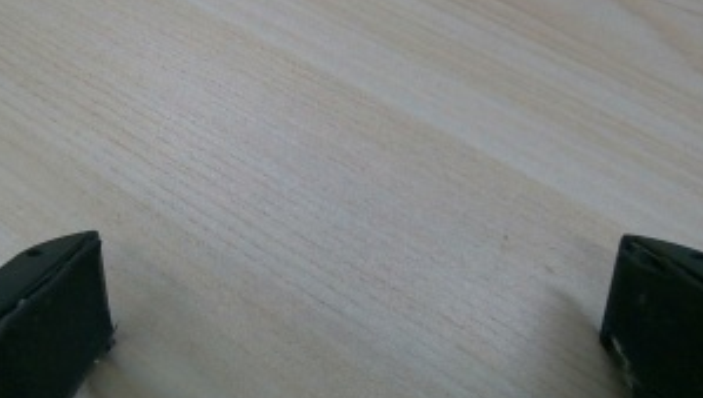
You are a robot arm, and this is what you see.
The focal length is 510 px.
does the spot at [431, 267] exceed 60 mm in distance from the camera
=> Yep
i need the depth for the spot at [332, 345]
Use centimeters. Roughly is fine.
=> 10 cm
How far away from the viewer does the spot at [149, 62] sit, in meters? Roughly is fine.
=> 0.13 m
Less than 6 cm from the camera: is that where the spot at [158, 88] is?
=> Nope
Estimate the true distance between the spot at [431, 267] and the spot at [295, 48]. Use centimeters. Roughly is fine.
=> 7 cm
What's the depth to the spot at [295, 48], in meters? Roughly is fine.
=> 0.13 m
